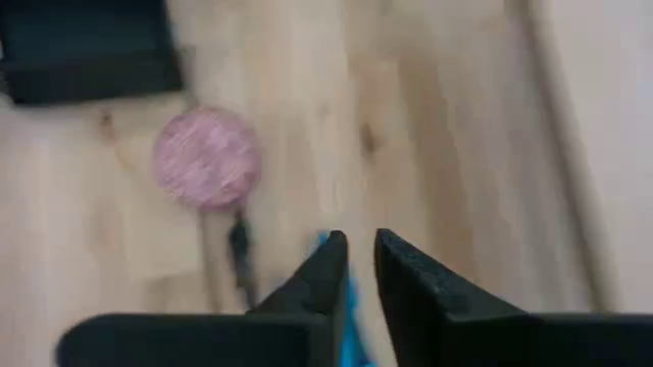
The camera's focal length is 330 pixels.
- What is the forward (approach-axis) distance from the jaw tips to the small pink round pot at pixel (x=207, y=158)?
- Around 0.098 meters.
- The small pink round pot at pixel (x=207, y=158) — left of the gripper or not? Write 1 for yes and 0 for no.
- 1
